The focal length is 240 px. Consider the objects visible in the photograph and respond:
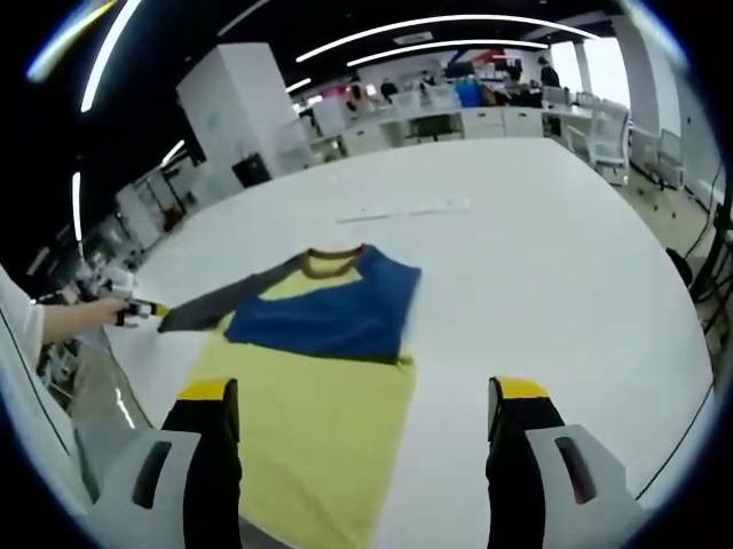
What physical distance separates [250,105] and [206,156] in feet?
3.395

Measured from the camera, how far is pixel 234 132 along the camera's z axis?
91.21 inches

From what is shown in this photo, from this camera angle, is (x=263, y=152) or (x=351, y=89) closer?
(x=263, y=152)

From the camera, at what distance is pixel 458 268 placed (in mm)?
333

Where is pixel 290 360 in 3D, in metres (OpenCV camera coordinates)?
(-0.096, 0.114, 0.301)

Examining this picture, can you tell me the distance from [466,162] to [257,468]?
0.834 metres

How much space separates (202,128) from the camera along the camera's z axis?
91.27 inches

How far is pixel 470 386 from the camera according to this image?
0.208 metres

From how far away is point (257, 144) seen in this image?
94.51 inches

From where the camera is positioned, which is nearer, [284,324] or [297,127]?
[284,324]

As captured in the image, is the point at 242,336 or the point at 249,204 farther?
the point at 249,204

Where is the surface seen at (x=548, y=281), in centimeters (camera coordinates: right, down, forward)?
(25.1, 0.8, 25.8)

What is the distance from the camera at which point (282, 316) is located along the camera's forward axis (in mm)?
359

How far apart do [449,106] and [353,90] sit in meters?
2.857

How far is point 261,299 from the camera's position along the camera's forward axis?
0.415 meters

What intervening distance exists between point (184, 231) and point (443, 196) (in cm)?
154.1

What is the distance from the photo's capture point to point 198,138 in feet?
8.006

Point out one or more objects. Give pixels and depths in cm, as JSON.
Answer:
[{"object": "white tabletop", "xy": [538, 263], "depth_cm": 28.5}, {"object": "shirt", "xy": [315, 383], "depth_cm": 26.5}]
